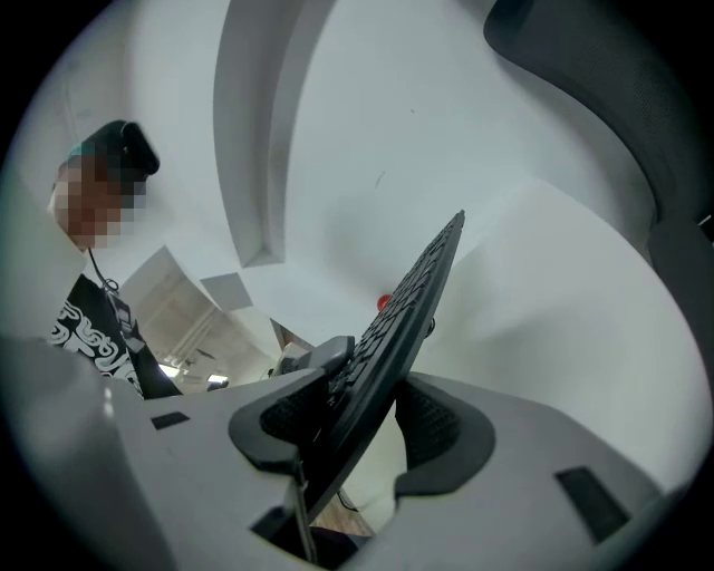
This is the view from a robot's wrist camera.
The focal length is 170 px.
camera-to-surface at (x=356, y=210) distance (metres):
0.359
the surface at (x=374, y=216) range from camera (metres):
0.354
the surface at (x=421, y=168) distance to camera (metres):
0.258
the surface at (x=355, y=158) depth (metres):
0.291
extra camera distance the surface at (x=329, y=161) compared to the surface at (x=421, y=383) (metres):
0.228
the surface at (x=287, y=398) z-depth (metres):
0.065
